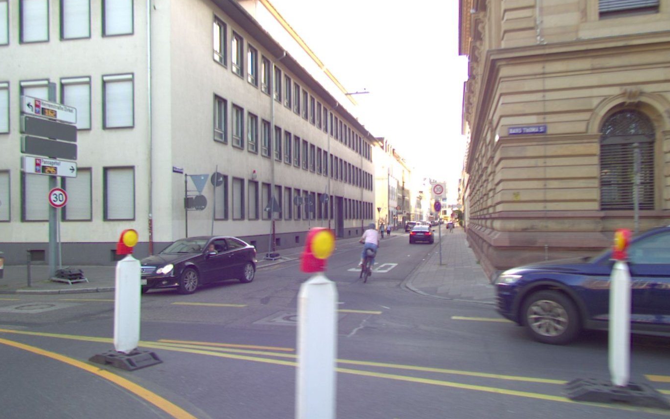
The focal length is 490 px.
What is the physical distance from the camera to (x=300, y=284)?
12.7m

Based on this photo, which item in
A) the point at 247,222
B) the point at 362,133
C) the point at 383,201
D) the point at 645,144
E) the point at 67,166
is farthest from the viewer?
the point at 383,201

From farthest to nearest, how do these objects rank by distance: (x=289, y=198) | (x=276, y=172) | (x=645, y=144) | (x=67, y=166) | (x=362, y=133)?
(x=362, y=133)
(x=289, y=198)
(x=276, y=172)
(x=67, y=166)
(x=645, y=144)

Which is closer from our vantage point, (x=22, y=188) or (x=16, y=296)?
(x=16, y=296)

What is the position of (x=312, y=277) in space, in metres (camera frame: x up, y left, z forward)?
(-1.99, 0.67, 14.78)

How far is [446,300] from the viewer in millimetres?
10226

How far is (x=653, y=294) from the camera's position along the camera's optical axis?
5.99 meters

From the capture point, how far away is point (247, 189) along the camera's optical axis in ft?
82.1

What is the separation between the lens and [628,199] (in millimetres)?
12242

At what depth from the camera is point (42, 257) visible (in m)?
19.4

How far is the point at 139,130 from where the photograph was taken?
60.8 ft

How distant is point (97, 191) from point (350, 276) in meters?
10.8

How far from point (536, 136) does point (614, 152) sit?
231cm

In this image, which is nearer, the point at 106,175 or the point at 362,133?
the point at 106,175

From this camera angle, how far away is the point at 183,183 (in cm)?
1918

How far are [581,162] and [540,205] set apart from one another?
1362 millimetres

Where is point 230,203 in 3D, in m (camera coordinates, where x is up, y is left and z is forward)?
(0.25, 4.97, 23.15)

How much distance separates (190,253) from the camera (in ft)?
39.9

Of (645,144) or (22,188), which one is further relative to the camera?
(22,188)

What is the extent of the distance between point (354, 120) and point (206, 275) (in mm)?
38174

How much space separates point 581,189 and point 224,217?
15.5 m

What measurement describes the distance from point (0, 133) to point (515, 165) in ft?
63.8

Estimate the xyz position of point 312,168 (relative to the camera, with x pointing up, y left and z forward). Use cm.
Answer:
(298, 172, 3699)
